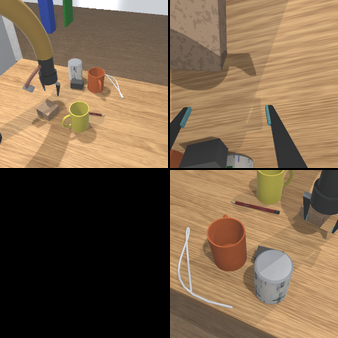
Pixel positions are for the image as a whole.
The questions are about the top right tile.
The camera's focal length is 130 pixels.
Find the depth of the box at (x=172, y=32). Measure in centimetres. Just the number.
8.6
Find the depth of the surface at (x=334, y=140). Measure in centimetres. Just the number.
22.9
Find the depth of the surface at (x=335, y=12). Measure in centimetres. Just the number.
11.9
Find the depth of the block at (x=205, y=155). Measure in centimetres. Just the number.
19.9
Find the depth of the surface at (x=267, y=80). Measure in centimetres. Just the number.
15.6
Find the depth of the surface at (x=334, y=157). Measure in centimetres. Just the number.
26.2
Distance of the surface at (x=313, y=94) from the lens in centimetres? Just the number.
17.0
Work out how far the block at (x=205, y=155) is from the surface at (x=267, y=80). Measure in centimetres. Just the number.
14.9
